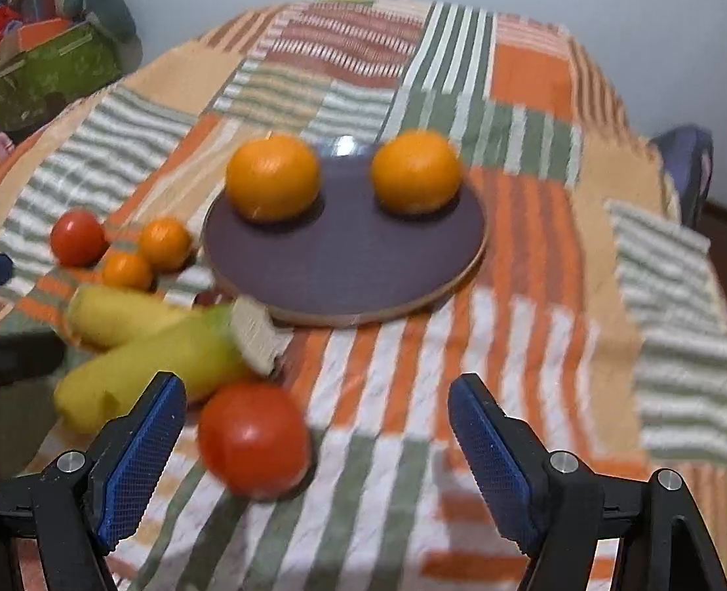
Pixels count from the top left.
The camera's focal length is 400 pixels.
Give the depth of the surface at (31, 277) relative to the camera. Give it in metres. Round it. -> Roughly 0.24m from the viewpoint.
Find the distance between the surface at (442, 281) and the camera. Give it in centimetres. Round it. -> Roughly 22cm from the viewpoint.
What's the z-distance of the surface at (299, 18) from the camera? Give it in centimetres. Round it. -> Looks like 47cm.
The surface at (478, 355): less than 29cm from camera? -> Yes.
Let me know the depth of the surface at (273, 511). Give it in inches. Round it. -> It's roughly 6in from the lens.
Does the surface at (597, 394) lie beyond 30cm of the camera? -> No.
